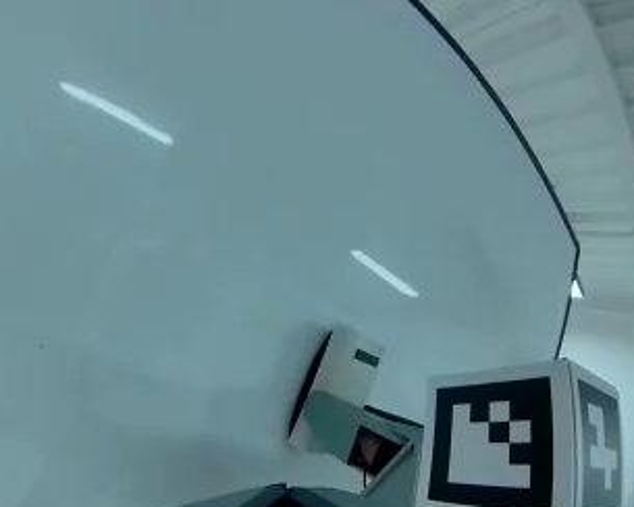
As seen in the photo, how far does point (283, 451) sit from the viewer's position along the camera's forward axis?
0.832 feet

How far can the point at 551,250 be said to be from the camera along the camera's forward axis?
586mm

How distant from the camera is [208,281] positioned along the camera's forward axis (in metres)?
0.238

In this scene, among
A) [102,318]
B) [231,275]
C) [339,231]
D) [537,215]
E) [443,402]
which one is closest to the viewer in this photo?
[443,402]

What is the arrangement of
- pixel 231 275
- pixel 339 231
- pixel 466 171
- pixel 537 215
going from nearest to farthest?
1. pixel 231 275
2. pixel 339 231
3. pixel 466 171
4. pixel 537 215

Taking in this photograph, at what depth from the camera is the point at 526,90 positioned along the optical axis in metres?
1.542

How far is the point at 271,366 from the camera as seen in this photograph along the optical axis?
25.8 centimetres

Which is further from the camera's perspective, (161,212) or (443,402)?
(161,212)

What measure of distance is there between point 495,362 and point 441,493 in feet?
1.378

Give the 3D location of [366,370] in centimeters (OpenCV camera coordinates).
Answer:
(4.5, 10.1, 25.8)

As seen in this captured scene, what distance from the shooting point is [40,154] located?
183 millimetres

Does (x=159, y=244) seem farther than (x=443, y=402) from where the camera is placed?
Yes

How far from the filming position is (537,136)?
1767 mm

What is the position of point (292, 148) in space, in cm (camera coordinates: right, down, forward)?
(-2.2, -9.6, 28.7)

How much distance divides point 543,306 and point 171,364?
2.164 ft

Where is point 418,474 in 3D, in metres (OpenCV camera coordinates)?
(0.050, 0.101, 0.119)

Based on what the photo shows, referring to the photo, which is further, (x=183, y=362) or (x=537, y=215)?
(x=537, y=215)

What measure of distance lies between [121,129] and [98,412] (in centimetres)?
21.7

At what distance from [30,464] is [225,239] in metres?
0.240

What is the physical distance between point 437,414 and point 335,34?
15.00 inches

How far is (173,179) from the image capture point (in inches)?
9.11

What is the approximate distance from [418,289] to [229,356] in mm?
229

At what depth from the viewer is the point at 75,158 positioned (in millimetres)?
196
